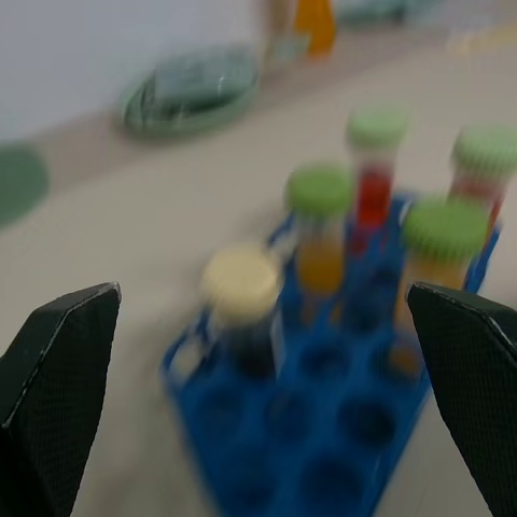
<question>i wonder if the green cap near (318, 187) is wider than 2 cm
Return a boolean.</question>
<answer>True</answer>
